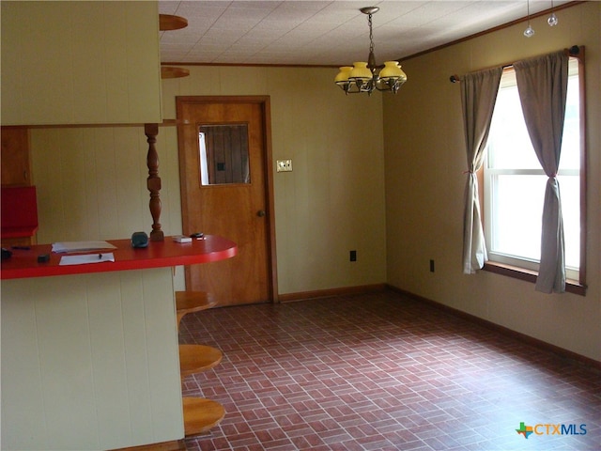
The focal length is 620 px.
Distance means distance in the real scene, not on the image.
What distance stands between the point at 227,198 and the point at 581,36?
3.36 metres

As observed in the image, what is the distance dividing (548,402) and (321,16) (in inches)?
108

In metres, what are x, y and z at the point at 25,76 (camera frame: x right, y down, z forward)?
(-1.24, -0.67, 2.79)

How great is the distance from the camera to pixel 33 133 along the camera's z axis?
5.21m

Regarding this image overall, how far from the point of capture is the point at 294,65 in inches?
237

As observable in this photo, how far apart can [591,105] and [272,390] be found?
8.73ft

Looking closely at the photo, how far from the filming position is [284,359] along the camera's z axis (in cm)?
442

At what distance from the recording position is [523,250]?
4.65 m

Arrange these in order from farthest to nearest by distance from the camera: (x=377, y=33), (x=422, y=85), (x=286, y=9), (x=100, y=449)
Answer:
(x=422, y=85)
(x=377, y=33)
(x=286, y=9)
(x=100, y=449)

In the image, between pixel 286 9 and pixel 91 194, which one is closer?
pixel 286 9

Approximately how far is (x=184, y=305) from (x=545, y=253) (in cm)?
244

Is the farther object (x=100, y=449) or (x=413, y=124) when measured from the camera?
(x=413, y=124)

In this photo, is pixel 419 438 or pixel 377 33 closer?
pixel 419 438

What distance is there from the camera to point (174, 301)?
3018 mm

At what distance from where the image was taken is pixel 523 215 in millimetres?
4641

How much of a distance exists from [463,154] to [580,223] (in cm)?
135

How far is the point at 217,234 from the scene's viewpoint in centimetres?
589

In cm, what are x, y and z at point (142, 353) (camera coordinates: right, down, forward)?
(-77, 62, 301)

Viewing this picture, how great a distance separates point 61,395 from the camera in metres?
2.90

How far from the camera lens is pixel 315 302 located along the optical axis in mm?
6129

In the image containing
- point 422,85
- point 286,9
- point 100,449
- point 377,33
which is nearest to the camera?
point 100,449

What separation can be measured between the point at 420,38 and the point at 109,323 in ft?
11.0

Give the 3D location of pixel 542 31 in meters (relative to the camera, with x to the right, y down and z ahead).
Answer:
(1.64, -1.32, 4.19)
